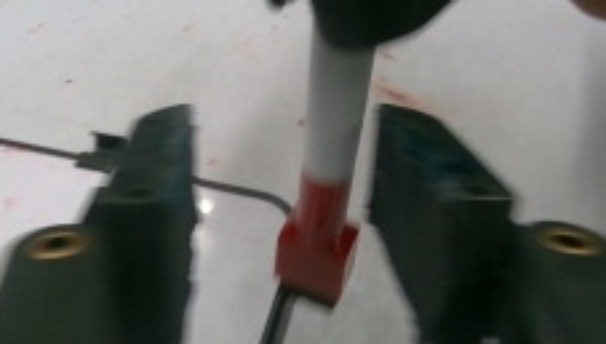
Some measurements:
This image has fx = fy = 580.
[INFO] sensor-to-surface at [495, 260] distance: 7.4 cm
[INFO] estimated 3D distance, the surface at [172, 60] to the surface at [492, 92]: 15.3 cm
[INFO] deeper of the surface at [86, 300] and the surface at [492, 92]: The surface at [492, 92]
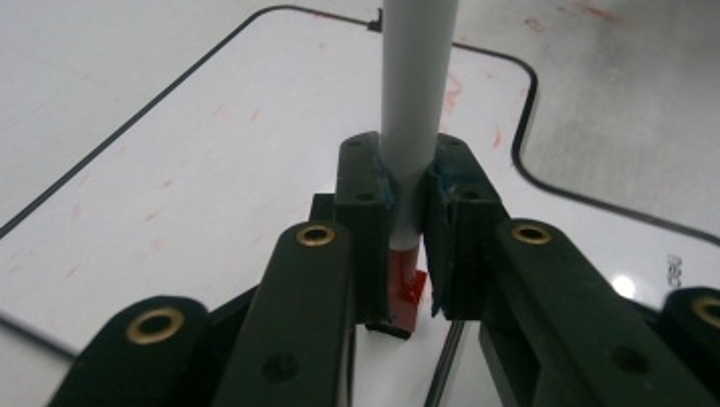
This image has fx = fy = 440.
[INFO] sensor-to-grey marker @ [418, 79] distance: 8.0 cm
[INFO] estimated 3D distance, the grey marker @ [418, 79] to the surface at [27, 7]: 29.4 cm
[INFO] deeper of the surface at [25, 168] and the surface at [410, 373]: The surface at [25, 168]
